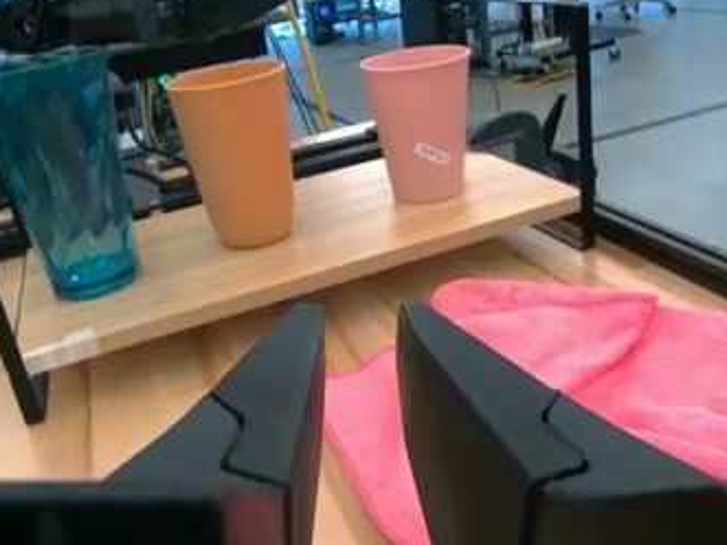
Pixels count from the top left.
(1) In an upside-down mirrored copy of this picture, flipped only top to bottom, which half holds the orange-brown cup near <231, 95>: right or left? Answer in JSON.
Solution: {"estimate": "left"}
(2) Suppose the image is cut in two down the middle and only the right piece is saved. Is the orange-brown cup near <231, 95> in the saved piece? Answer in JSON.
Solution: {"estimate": "no"}
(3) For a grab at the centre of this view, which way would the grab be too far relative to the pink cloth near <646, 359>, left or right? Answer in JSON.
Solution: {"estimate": "left"}
